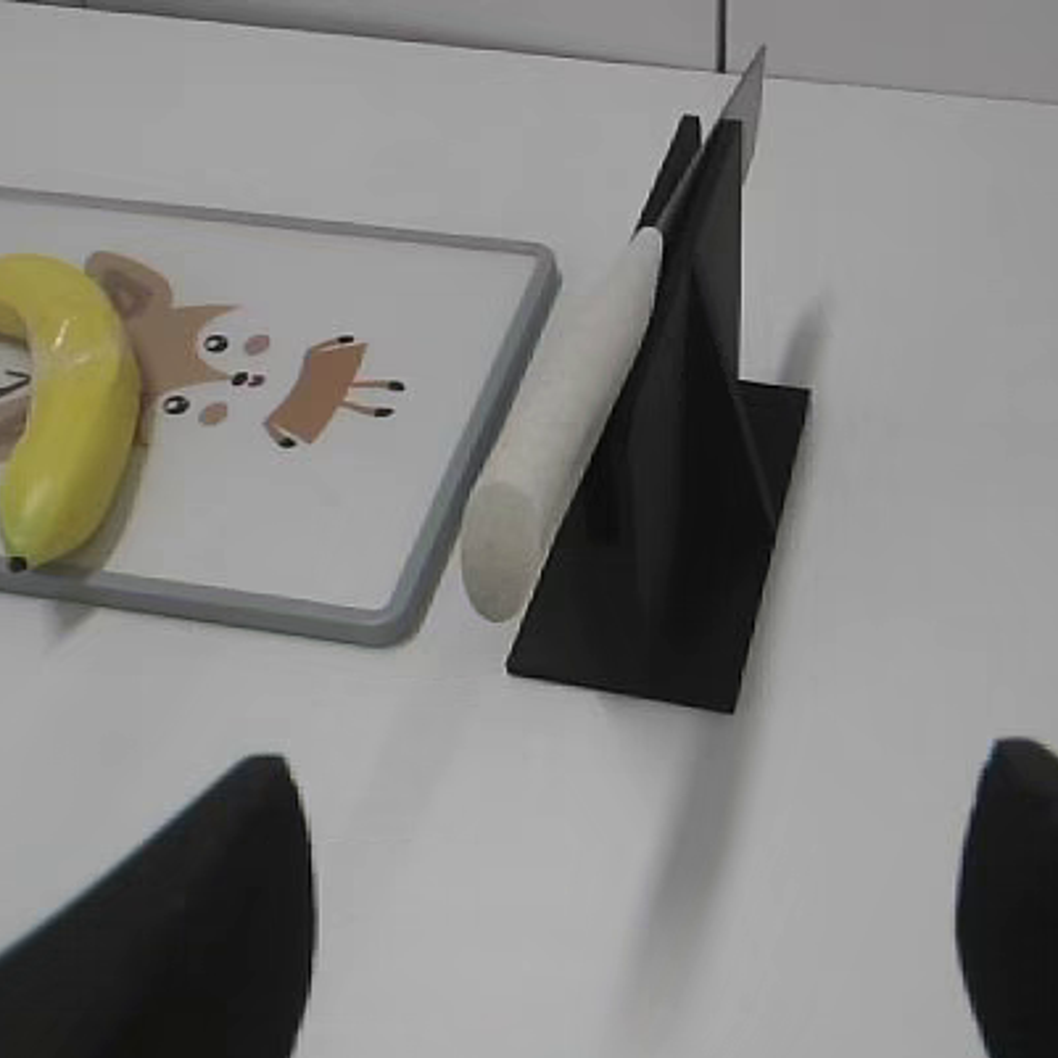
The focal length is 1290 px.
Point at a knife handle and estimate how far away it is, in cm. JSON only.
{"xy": [558, 423], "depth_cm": 29.5}
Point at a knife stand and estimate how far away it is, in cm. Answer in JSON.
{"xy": [689, 502], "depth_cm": 43.3}
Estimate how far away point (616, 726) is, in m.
0.42
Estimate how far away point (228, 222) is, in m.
0.59
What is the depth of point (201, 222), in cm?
58.8
